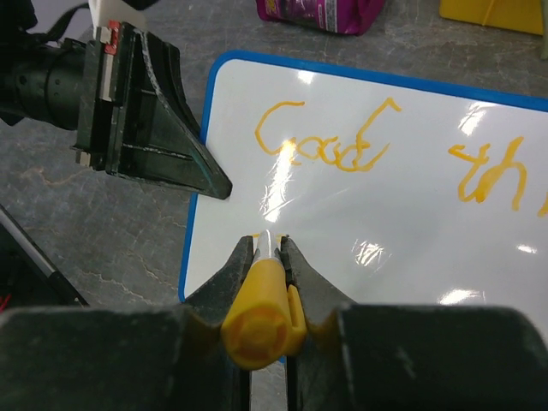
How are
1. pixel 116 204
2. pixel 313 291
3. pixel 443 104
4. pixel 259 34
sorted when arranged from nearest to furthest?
pixel 313 291
pixel 443 104
pixel 116 204
pixel 259 34

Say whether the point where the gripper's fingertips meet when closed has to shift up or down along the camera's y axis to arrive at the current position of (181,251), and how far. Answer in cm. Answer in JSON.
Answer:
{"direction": "down", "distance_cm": 2.8}

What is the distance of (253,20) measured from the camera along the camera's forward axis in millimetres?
443

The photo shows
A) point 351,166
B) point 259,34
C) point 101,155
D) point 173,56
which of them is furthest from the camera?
point 259,34

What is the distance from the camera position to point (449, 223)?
18.7cm

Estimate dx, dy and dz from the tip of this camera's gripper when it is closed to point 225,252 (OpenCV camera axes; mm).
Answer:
(-33, 17, 104)

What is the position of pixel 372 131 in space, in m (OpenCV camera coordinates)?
(0.059, -0.044, 0.196)

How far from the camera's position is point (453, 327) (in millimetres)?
33

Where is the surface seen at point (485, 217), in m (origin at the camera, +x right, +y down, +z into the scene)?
(0.116, 0.006, 0.180)

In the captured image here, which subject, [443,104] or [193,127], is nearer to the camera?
[443,104]

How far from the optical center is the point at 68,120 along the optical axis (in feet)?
0.770

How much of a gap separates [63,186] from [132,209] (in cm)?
11.3

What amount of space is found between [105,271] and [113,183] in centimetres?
10.5

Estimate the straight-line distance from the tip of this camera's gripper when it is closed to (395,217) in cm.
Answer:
9.0

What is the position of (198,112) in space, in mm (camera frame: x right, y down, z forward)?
(-90, -113, 404)

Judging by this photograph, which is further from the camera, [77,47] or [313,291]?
[77,47]

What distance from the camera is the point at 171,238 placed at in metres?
0.346

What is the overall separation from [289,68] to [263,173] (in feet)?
0.226

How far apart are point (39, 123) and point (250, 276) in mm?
512

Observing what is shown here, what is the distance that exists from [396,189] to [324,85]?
76mm

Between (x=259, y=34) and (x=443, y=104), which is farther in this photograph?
(x=259, y=34)

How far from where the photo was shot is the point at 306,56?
1.302ft

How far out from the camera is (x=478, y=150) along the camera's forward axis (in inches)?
6.96

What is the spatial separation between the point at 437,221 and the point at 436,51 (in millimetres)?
255

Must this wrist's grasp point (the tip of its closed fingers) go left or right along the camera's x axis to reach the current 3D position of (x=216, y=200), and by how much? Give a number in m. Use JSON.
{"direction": "left", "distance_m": 0.040}

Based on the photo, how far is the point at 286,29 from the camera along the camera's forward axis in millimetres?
421

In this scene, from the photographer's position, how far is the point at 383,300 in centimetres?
20.8
